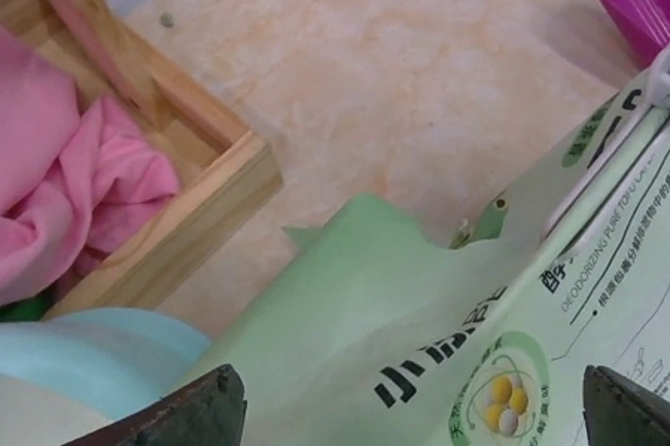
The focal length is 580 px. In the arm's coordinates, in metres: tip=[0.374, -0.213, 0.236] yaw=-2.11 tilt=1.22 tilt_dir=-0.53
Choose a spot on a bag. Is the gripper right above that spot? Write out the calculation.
Bag: pixel (410, 366)
Spot straight below the gripper: (415, 393)
Offset right in the image ~ -0.002 m
Offset up in the image ~ 0.008 m
Image right, in the arm's axes = (cos(yaw), sin(yaw)) = (cos(-2.11), sin(-2.11)) = (-0.513, -0.858)
Image up, in the arm's axes = (-sin(yaw), cos(yaw)) = (0.858, -0.513)
Move = offset right * image right + offset up * image up = -0.002 * (-0.513, -0.858) + 0.008 * (0.858, -0.513) = (0.008, -0.002) m
New position = tip + move = (0.374, -0.213) + (0.008, -0.002) = (0.382, -0.215) m
Distance to move = sqrt(0.008**2 + (-0.002)**2) = 0.008 m
Lined up (within 0.02 m)? 0.008 < 0.02, so yes
